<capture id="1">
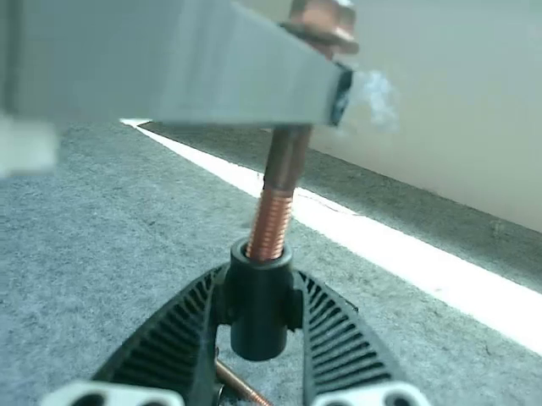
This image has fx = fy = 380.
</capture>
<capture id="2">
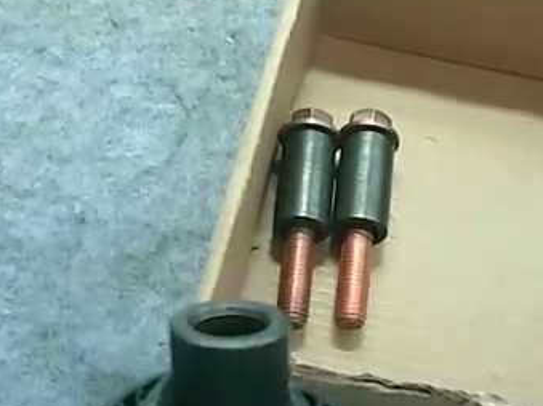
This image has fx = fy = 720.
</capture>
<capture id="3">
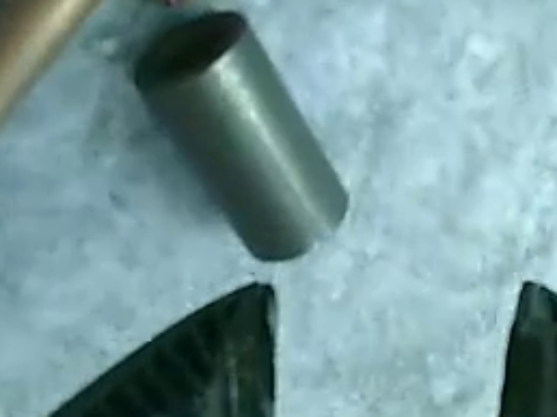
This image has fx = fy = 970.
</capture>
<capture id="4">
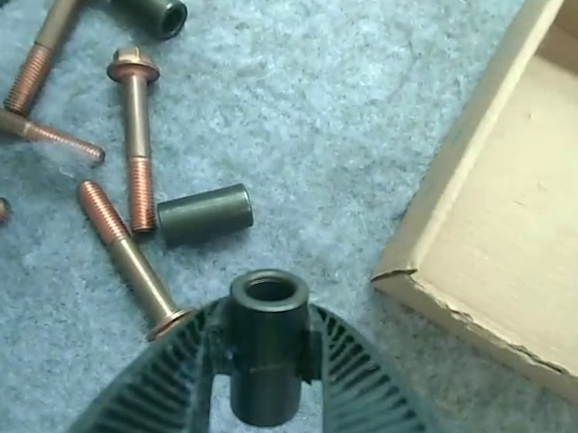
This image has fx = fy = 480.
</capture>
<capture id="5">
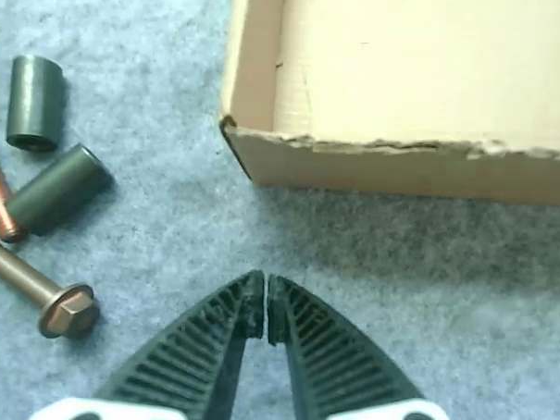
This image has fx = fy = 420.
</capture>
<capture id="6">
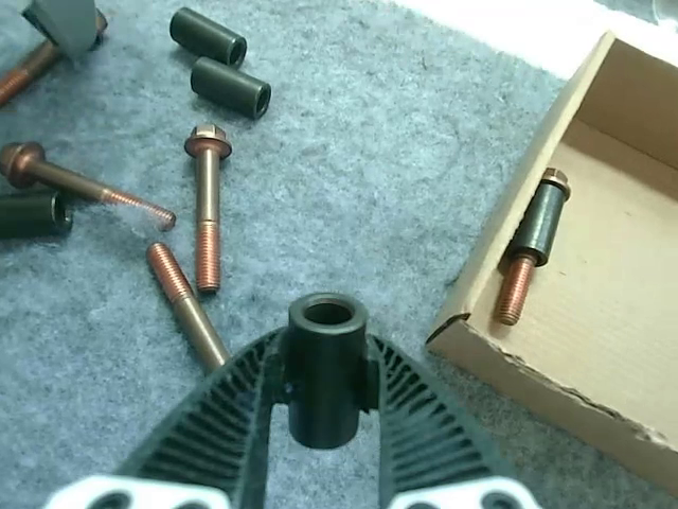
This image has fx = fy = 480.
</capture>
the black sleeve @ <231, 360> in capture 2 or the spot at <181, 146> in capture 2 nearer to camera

The black sleeve @ <231, 360> in capture 2.

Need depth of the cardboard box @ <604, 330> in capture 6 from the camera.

209 mm.

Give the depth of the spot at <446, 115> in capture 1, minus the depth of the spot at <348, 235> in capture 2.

225 mm.

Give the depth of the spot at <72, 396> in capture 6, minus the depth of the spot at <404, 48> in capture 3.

28 mm.

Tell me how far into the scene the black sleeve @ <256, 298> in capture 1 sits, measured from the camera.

111 mm.

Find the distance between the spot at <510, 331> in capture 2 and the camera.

222 mm.

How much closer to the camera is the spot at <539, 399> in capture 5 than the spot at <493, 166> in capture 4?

77 mm.

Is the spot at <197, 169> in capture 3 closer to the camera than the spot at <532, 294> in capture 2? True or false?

True.

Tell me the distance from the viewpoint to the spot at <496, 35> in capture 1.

391 mm.

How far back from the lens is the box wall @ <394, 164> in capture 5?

116 mm.

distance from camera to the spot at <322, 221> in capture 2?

220 mm.

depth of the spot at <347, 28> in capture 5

171 mm.

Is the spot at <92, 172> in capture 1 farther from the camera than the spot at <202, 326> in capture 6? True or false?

True.

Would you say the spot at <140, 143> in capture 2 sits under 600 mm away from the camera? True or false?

True.

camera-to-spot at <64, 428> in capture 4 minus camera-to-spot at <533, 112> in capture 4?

-37 mm.

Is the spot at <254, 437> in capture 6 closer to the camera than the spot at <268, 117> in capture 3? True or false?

True.

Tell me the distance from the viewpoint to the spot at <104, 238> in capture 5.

160 mm.

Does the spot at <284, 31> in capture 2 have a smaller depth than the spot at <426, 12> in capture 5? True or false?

False.

